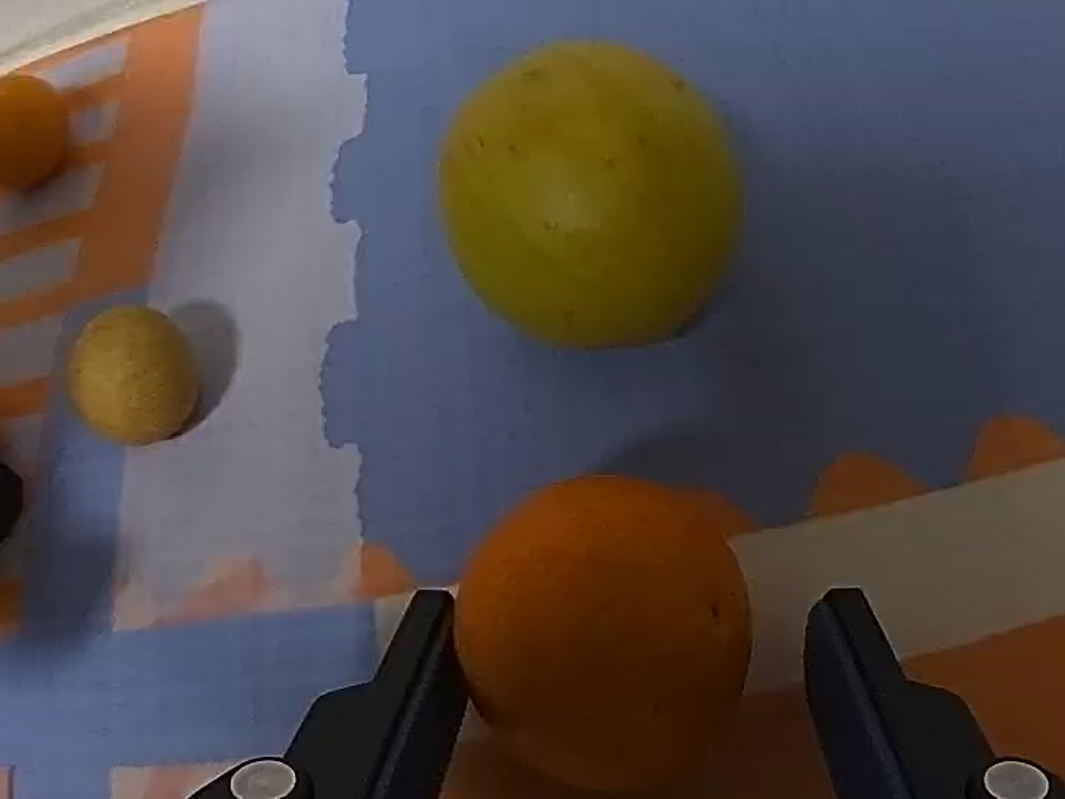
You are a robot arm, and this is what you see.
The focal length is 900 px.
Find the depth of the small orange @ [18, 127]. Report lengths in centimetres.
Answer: 18.3 centimetres
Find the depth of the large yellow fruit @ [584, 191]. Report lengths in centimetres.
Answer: 12.5 centimetres
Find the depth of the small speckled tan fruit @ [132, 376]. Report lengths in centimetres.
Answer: 14.2 centimetres
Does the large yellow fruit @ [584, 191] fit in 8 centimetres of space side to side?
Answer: yes
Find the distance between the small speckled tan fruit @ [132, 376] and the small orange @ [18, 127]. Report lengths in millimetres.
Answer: 101 millimetres
